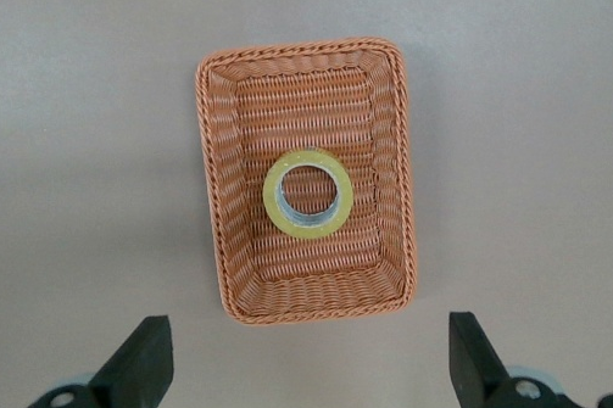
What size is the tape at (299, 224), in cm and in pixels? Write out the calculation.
Actual span ≈ 10.8 cm
Opposite edges: (263, 193), (352, 193)
Span in pixels = 352 - 263 = 89 px
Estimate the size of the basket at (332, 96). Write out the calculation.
Actual span ≈ 33.8 cm
Opposite edges: (297, 44), (321, 317)
Span in pixels = √((321 - 297)² + (317 - 44)²) = 274 px
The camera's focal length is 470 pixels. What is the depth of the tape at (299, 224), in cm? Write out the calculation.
Distance from the camera = focal length × actual span / span in pixels = 470 × 10.8 / 89 = 57.0 cm
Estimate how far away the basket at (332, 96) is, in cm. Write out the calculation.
Distance from the camera = focal length × actual span / span in pixels = 470 × 33.8 / 274 = 58.0 cm
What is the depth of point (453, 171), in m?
0.627
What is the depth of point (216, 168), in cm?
56.4
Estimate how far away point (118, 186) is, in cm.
62.3
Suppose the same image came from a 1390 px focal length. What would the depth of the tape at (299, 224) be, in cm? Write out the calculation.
Distance from the camera = focal length × actual span / span in pixels = 1390 × 10.8 / 89 = 168.7 cm
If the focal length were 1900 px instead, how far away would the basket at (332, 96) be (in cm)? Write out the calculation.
Distance from the camera = focal length × actual span / span in pixels = 1900 × 33.8 / 274 = 234.4 cm
